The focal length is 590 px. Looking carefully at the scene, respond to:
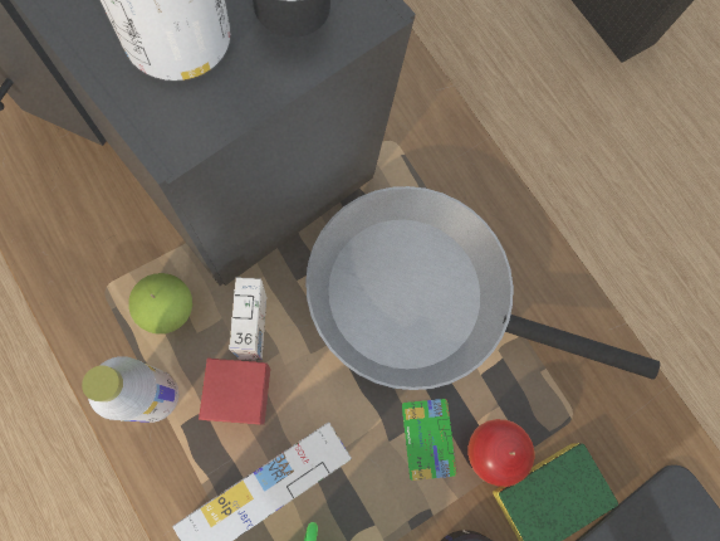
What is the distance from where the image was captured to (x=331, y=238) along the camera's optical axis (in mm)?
695

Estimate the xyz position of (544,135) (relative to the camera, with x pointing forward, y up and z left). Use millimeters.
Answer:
(1654, 379, -519)

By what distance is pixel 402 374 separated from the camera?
0.67m

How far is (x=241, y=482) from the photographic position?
558 millimetres

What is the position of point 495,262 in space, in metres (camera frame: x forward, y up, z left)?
(0.701, 0.010, -0.162)

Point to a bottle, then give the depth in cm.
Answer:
(130, 390), 51.9 cm

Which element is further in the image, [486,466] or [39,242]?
[39,242]

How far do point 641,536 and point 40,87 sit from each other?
0.82 metres

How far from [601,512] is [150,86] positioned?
2.020ft

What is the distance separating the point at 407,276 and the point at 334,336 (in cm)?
12.0

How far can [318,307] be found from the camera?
0.67 metres

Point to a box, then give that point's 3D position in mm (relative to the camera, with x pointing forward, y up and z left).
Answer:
[260,493], at (557, -213, 95)

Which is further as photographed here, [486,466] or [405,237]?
[405,237]

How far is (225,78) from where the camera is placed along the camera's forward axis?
1.438 feet

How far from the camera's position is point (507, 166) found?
77.4cm

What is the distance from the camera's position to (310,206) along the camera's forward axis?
0.68m

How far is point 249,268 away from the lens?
70.7cm

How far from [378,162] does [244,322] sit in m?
0.29
